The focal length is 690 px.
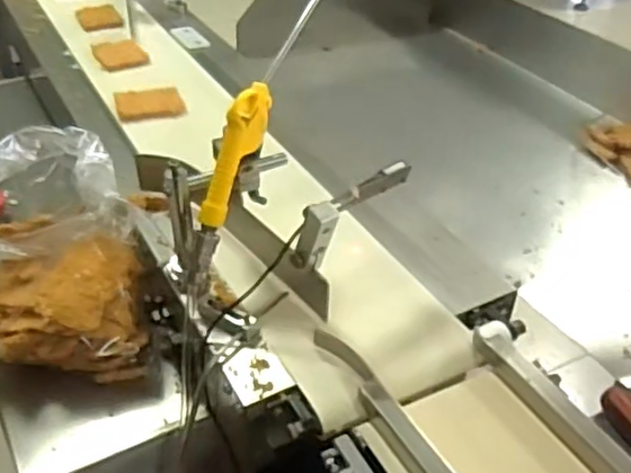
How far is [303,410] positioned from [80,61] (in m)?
0.710

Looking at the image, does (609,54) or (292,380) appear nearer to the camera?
(292,380)

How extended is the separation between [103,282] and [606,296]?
1.623 ft

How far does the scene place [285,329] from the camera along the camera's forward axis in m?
0.620

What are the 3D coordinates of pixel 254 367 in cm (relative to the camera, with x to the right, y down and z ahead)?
(-5.2, 11.1, 58.0)

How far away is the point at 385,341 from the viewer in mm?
595

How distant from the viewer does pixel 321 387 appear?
56.4cm

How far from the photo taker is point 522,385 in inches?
21.77

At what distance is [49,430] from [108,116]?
425 mm

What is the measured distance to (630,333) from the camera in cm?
62.8

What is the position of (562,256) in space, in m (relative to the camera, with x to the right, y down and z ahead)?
(0.258, 0.021, 0.721)

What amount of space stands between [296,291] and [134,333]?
17.2 centimetres

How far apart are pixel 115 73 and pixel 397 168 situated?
22.54 inches

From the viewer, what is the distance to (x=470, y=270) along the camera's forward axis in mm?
688

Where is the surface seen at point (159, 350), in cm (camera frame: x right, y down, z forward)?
(-16.3, 11.9, 71.3)

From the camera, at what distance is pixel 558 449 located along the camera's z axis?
1.685ft

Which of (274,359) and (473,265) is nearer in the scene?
(274,359)

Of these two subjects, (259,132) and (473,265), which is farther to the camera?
(473,265)

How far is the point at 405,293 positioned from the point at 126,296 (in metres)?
0.278

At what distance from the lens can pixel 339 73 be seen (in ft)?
3.398

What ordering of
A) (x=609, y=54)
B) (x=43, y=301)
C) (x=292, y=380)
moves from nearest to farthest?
(x=292, y=380) → (x=43, y=301) → (x=609, y=54)

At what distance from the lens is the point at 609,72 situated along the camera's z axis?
1.035 meters

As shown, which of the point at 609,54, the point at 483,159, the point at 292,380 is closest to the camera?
the point at 292,380
